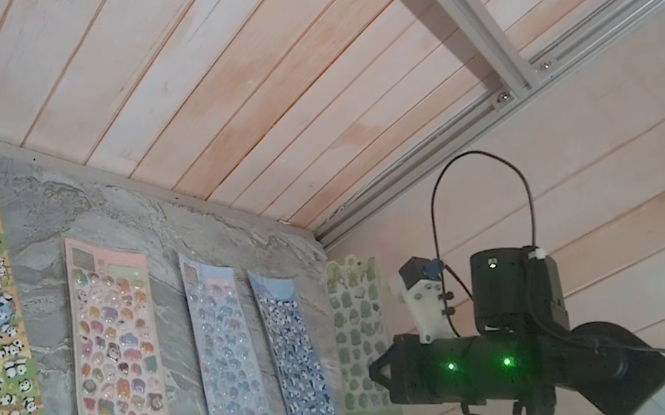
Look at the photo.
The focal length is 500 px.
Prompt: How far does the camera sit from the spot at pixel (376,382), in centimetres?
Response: 55.1cm.

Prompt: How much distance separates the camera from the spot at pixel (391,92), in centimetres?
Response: 71.1cm.

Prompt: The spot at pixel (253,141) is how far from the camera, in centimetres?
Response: 65.4cm.

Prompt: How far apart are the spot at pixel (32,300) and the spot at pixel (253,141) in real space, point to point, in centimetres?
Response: 35.1cm.

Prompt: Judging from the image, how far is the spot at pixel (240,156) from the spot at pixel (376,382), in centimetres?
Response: 31.3cm.

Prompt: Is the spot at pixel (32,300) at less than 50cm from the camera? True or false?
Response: True.

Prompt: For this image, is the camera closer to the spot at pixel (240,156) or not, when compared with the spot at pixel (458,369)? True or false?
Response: False.

